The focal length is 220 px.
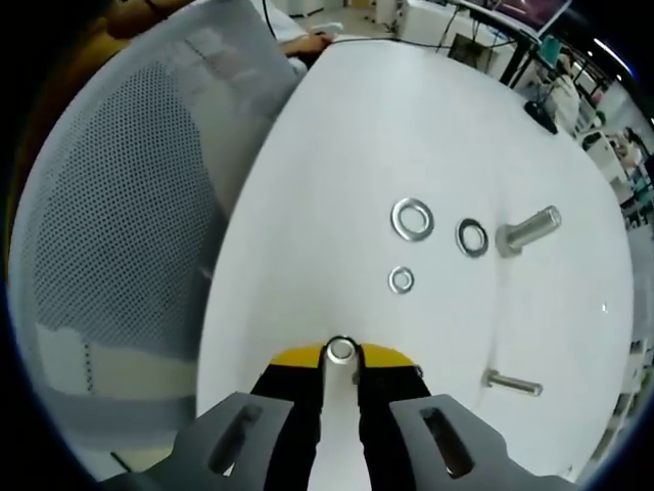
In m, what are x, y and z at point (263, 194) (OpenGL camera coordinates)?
(-0.059, 0.045, -0.167)

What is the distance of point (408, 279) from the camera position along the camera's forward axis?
0.149m

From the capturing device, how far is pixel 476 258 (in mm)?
154

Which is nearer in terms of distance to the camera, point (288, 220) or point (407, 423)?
point (407, 423)

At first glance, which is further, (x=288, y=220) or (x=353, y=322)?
(x=288, y=220)

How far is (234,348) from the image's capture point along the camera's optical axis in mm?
134

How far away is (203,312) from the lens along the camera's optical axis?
14.8cm

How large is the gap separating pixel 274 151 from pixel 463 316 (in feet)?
0.701

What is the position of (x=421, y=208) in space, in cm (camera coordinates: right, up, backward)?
(7.0, 3.4, -16.5)

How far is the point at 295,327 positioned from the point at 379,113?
222 millimetres

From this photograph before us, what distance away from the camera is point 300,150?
18.0 cm

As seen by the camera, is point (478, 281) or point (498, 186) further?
point (498, 186)

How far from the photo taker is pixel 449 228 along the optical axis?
0.161 metres

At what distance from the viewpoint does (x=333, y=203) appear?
0.541ft

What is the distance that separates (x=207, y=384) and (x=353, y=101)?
30.7 cm

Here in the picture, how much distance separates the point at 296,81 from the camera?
222mm

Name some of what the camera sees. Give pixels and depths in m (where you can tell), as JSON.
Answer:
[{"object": "mesh chair", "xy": [112, 236]}, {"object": "table", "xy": [337, 123], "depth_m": 0.191}, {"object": "small washer", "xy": [402, 280], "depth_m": 0.149}, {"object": "big washer", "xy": [411, 218], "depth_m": 0.162}, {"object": "large bolt", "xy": [529, 230]}, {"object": "held washer", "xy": [339, 352]}]

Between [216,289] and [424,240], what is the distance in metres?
0.164
